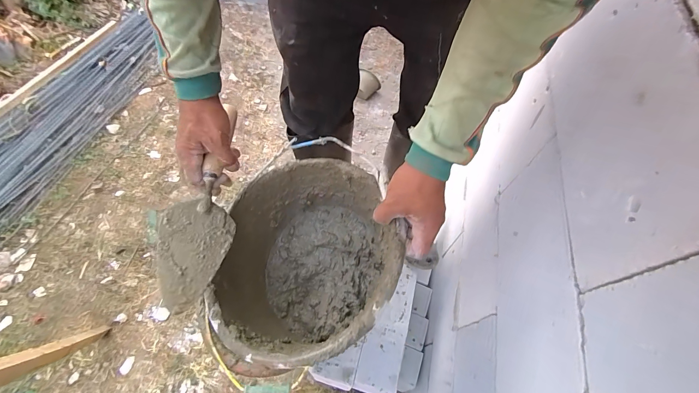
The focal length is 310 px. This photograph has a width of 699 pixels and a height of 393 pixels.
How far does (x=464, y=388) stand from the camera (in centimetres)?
59.0

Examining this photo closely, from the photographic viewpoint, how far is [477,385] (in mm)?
542

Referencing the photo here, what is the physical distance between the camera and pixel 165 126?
2.23 meters

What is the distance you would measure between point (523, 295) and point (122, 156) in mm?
2407

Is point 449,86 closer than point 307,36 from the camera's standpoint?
Yes

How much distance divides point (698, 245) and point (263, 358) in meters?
0.42

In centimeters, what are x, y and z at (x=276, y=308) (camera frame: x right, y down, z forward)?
(-12.6, 19.3, 53.4)

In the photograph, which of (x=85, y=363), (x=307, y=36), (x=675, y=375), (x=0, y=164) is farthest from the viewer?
(x=0, y=164)

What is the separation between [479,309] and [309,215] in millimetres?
386

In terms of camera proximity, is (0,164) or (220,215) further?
(0,164)

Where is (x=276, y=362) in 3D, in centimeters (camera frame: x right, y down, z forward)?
(-8.5, 19.2, 35.8)

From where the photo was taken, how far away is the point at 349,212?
56.7 cm

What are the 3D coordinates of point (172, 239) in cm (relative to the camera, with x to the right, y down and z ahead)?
(-21.9, 5.4, 38.2)

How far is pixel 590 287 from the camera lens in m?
0.35

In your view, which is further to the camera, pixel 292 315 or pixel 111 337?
pixel 111 337

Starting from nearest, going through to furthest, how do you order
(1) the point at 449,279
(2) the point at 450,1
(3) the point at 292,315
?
(2) the point at 450,1
(3) the point at 292,315
(1) the point at 449,279

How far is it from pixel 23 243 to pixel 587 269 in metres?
2.35

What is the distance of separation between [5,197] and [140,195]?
630mm

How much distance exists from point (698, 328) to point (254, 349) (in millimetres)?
410

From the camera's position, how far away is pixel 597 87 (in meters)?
0.42

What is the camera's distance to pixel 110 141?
82.63 inches

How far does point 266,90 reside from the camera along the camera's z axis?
2527 mm

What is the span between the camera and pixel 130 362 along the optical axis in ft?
4.73
